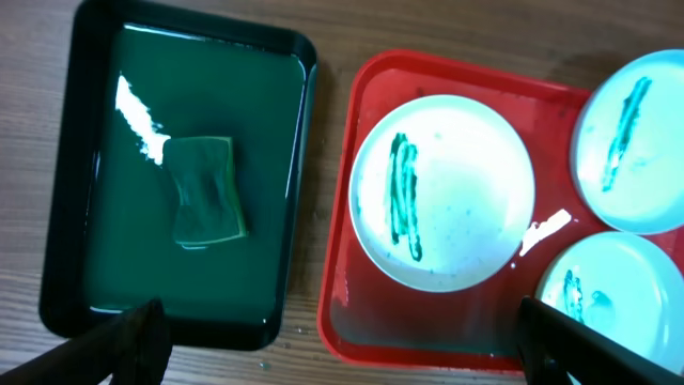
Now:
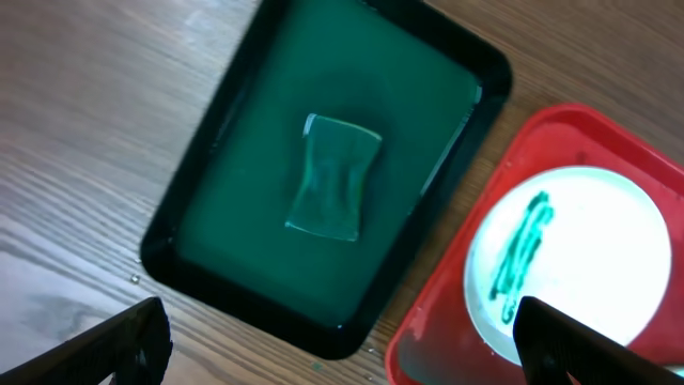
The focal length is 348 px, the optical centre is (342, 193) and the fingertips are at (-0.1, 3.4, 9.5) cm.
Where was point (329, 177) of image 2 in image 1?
[194, 189]
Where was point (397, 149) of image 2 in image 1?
[252, 143]
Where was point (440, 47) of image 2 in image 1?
[255, 45]
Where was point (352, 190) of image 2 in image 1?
[222, 193]
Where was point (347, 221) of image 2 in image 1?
[226, 220]
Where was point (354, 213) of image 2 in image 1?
[231, 211]
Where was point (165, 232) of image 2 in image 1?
[67, 294]
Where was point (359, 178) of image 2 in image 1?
[224, 179]
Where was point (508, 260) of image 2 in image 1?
[394, 203]
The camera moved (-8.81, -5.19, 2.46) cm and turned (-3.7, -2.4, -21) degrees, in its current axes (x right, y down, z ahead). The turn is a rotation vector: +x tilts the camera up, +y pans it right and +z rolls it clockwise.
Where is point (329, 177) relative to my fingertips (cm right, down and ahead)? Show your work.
In image 1: (194, 189)
Lens distortion: small
With the camera's turn undone = (194, 189) rotated by (3.7, 2.4, 21) degrees = (225, 117)
Disparity in x = 225 − 329 = -104 px
Pixels from centre = 225 − 342 = -117 px
Depth = (focal length × move right − pixels from centre × move ahead) ÷ disparity = (348 × (-8.81) − (-117) × 2.46) ÷ (-104) = (-3065.88 − (-287.82)) ÷ (-104) = -2778.06 ÷ (-104) = 26.7 cm
Right of the camera = (x − centre x) × depth ÷ focal length = (329 − 342) × 26.7 ÷ 348 = -1.0 cm
Down from the camera = (y − centre y) × depth ÷ focal length = (177 − 193) × 26.7 ÷ 348 = -1.2 cm
From the fingertips = (right, down, depth) − fingertips = (-1.0, -1.2, 26.7) − (-0.1, 3.4, 9.5) = (-0.9, -4.6, 17.2) cm
Between the fingers? no
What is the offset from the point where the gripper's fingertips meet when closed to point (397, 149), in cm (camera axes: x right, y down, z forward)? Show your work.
In image 1: (252, 143)
Lens distortion: small
With the camera's turn undone = (252, 143) rotated by (3.7, 2.4, 21) degrees = (294, 94)
Disparity in x = 294 − 397 = -103 px
Pixels from centre = 294 − 342 = -48 px
Depth = (focal length × move right − pixels from centre × move ahead) ÷ disparity = (348 × (-8.81) − (-48) × 2.46) ÷ (-103) = (-3065.88 − (-118.08)) ÷ (-103) = -2947.8 ÷ (-103) = 28.6 cm
Right of the camera = (x − centre x) × depth ÷ focal length = (397 − 342) × 28.6 ÷ 348 = 4.5 cm
Down from the camera = (y − centre y) × depth ÷ focal length = (149 − 193) × 28.6 ÷ 348 = -3.6 cm
From the fingertips = (right, down, depth) − fingertips = (4.5, -3.6, 28.6) − (-0.1, 3.4, 9.5) = (4.6, -7.0, 19.1) cm
Between the fingers? no
